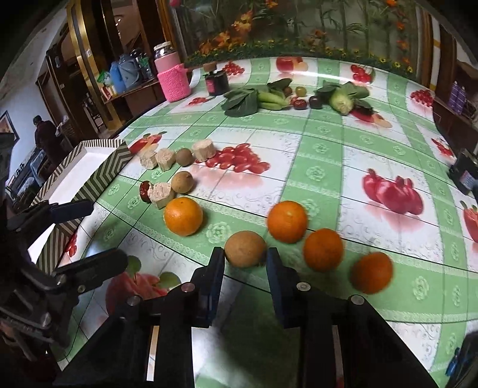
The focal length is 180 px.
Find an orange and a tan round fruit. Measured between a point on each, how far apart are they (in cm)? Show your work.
Orange: at (287, 221), depth ≈ 12.9 cm
Tan round fruit: at (244, 248), depth ≈ 11.4 cm
Gap in the image plane ≈ 3.5 cm
Depth gap = 12.9 − 11.4 = 1.5 cm
Total distance = √(gap in the image plane² + depth gap²) = √(3.5² + 1.5²) = 3.8 cm
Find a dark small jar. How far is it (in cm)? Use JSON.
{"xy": [216, 80], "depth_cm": 36.7}
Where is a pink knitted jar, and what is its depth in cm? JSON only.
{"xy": [173, 80], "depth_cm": 38.7}
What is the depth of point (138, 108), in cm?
131.4
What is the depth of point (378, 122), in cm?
24.9
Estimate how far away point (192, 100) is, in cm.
41.4
